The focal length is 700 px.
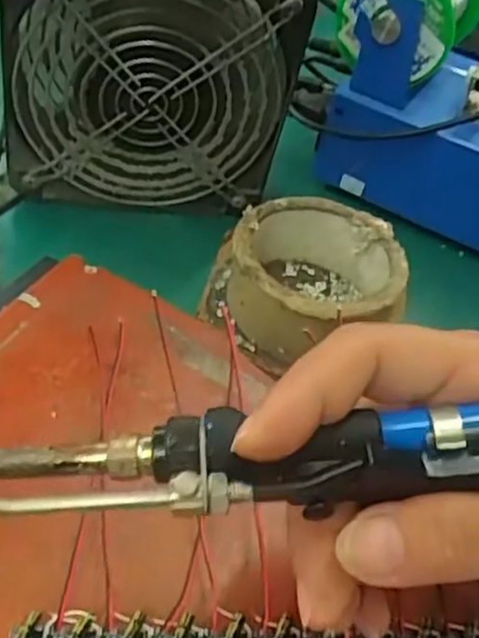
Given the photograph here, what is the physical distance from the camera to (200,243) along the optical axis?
446 mm

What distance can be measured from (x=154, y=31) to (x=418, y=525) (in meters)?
0.26

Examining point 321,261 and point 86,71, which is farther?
point 321,261

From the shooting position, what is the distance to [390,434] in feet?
0.62

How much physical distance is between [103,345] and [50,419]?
42 mm

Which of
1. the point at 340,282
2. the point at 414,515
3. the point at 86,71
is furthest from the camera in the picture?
the point at 340,282

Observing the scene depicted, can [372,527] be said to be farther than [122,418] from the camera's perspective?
No

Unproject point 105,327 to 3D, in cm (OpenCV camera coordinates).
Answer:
(-5.8, 0.3, 30.3)

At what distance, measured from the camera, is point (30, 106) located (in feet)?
1.18

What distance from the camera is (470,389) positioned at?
19.5 cm

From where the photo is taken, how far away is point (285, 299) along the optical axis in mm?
328

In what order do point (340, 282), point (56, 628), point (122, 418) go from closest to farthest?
point (56, 628) < point (122, 418) < point (340, 282)

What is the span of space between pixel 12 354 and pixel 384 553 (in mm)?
175

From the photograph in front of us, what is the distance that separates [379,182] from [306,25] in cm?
13.4

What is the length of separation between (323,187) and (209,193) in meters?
0.09

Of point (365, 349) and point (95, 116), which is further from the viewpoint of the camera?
point (95, 116)

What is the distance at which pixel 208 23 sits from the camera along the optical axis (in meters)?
0.33

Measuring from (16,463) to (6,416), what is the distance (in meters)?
0.09

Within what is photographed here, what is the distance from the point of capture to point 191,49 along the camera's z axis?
1.117ft

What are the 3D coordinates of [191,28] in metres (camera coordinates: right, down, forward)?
(-0.023, -0.140, 0.334)

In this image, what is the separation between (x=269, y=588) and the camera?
234mm

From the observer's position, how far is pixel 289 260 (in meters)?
0.41

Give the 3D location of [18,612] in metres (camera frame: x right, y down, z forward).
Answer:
(-0.068, 0.091, 0.218)
